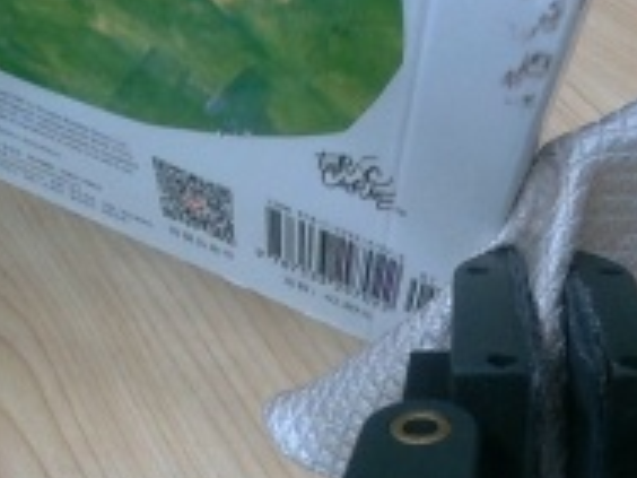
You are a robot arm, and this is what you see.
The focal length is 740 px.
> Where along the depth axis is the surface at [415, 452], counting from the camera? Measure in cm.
6.7 cm
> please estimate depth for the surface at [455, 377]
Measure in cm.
7.5 cm
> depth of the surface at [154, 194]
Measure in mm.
134 mm
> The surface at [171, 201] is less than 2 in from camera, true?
Nope
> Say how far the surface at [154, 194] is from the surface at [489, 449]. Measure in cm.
8.0 cm
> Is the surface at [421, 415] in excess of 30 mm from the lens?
Yep
